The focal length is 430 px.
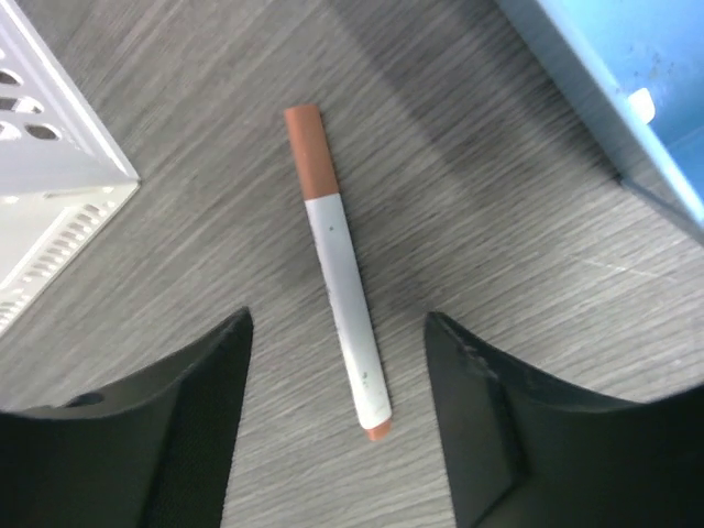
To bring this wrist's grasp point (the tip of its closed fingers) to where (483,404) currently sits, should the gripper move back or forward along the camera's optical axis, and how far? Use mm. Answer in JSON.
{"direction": "back", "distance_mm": 58}

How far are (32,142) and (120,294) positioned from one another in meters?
0.08

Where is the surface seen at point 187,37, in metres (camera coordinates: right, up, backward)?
(-0.060, 0.083, -0.156)

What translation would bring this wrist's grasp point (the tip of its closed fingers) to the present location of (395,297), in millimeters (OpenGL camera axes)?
(19, 7, -7)

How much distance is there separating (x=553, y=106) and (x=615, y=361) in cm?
8.2

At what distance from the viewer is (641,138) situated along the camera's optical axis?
0.201 ft

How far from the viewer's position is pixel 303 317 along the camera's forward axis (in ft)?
0.56

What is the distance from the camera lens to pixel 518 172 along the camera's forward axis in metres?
0.13

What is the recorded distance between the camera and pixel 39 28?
176 millimetres

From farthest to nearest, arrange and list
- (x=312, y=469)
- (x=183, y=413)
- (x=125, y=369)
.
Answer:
(x=125, y=369), (x=312, y=469), (x=183, y=413)

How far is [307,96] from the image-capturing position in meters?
0.15

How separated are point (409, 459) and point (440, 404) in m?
0.06

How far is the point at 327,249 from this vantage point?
0.15 meters

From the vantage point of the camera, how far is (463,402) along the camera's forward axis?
0.10 meters

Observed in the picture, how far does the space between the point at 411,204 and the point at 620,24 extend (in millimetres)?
74

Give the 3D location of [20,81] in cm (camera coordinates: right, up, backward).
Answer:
(-12.4, 6.9, -15.9)

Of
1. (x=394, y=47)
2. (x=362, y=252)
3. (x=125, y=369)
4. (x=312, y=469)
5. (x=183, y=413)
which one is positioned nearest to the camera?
(x=183, y=413)

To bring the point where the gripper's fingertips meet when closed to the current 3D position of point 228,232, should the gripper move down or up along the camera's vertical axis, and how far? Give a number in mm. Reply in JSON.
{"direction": "up", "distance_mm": 32}

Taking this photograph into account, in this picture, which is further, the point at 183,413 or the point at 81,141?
the point at 81,141

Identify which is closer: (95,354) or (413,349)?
(413,349)

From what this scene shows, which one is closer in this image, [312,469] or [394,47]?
[394,47]

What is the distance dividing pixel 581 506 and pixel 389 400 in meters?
0.11

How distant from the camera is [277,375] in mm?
183

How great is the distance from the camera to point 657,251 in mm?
126

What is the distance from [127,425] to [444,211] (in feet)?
0.36

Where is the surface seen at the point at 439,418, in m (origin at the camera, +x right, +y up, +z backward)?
(0.026, -0.046, -0.131)

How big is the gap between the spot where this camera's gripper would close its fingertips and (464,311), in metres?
0.04
